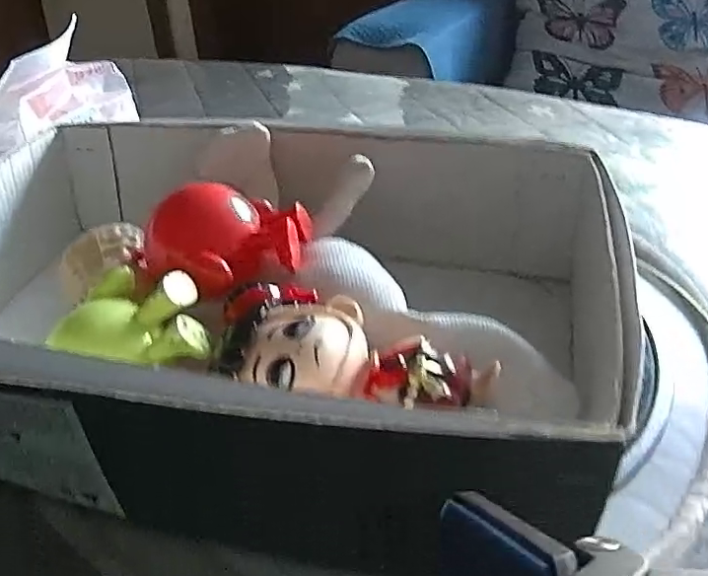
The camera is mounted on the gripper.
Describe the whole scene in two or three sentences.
An open box with dark outer sides and a pale interior holds a few items, including a doll in red, a glossy red toy and a lime-green toy. It sits on a light-coloured covered surface, with some crumpled plastic packaging behind it on the left. In the background are something blue and a pale fabric with a butterfly pattern.
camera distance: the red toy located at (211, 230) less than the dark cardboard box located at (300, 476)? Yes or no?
no
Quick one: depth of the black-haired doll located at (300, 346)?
about 0.215m
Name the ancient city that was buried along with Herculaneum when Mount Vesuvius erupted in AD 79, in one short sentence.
The city was Pompeii.
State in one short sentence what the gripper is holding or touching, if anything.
The gripper doesn't appear to be holding or touching anything.
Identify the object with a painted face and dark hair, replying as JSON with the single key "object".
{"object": "doll"}
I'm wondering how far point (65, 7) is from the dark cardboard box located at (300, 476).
about 2.836m
